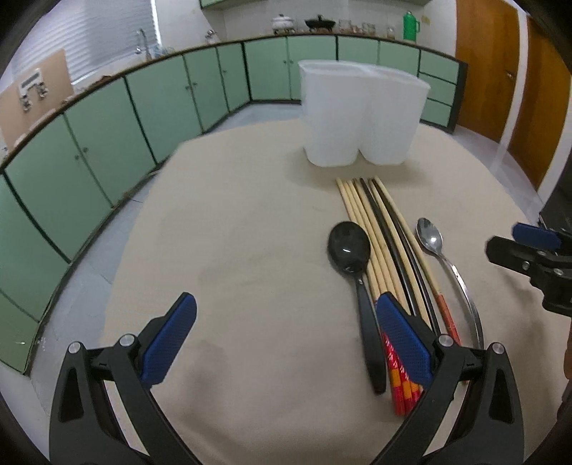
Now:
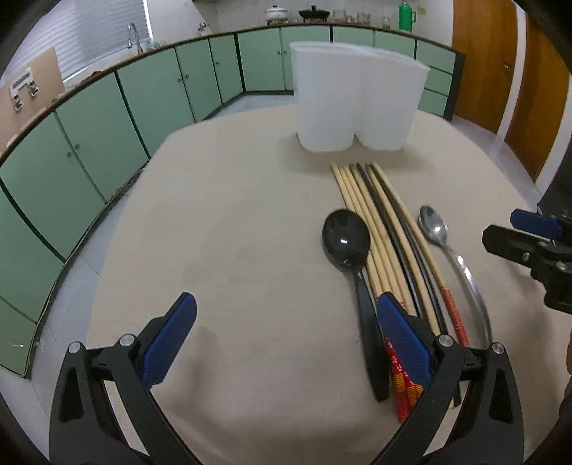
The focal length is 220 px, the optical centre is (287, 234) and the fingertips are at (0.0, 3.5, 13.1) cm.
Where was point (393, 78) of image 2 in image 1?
[395, 97]
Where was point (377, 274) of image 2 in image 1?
[376, 280]
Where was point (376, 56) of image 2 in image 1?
[380, 77]
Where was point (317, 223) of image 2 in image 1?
[322, 233]
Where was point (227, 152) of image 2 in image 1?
[239, 165]
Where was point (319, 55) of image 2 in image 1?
[327, 77]
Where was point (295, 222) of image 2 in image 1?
[302, 232]
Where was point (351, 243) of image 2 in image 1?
[353, 252]
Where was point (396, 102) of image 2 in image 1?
[398, 119]
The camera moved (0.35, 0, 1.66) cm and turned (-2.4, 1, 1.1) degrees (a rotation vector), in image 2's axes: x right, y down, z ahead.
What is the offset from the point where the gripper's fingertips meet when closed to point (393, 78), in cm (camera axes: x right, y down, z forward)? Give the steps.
In image 1: (395, 97)
Lens distortion: too large to triangulate
Estimated depth ≈ 15.8 cm
Right of the camera ≈ 10.5 cm
Down from the camera ≈ -15.5 cm
Offset = (right, down, depth) - fingertips = (10.5, -15.5, 15.8) - (0.0, 3.5, 13.1) = (10.5, -19.0, 2.7) cm
If I closed now, would that point be between the fingertips? no
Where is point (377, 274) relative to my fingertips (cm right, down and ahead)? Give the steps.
In image 1: (376, 280)
Lens distortion: small
Corrected for the turn = (376, 280) rotated by (2.4, -1, -1.1) degrees = (372, 269)
Disparity in x = 372 - 377 = -5 px, too small to triangulate
Estimated depth ≈ 14.6 cm
Right of the camera ≈ 6.5 cm
Down from the camera ≈ 2.8 cm
Offset = (right, down, depth) - fingertips = (6.5, 2.8, 14.6) - (0.0, 3.5, 13.1) = (6.5, -0.7, 1.5) cm
If I closed now, would that point be between the fingertips? no
